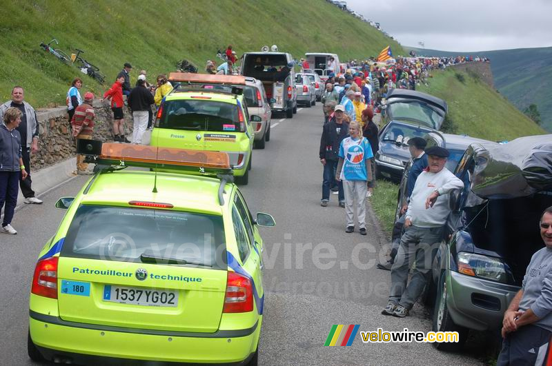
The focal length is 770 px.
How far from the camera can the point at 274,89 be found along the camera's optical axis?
30.6 meters

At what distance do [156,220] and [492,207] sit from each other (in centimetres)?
347

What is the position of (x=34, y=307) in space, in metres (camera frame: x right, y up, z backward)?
(-1.69, -0.87, -5.42)

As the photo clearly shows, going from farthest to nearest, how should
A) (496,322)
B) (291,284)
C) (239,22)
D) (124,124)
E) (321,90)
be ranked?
(239,22) → (321,90) → (124,124) → (291,284) → (496,322)

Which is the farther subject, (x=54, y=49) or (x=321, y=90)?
(x=321, y=90)

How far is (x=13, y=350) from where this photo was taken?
6.38 m

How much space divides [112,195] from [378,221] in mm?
8543

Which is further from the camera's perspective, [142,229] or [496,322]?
[496,322]

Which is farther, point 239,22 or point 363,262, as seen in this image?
point 239,22

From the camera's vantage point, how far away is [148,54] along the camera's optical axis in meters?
35.4

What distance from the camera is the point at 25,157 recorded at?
1249 cm

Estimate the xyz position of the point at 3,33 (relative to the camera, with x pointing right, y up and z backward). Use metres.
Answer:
(-8.41, 4.63, -23.83)

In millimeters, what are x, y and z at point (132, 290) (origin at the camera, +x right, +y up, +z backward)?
(-1009, -755, -5406)

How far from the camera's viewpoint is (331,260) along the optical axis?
10586mm

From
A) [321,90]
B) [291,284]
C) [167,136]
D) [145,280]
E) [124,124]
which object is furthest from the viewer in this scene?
[321,90]

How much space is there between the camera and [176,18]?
1857 inches

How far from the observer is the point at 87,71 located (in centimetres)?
2538

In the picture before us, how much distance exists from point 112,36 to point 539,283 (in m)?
30.2

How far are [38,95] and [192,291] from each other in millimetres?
15050

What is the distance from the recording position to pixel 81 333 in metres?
5.32

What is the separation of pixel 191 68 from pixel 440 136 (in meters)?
23.5

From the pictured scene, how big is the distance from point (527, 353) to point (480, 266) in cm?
162

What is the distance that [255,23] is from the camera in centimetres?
6900
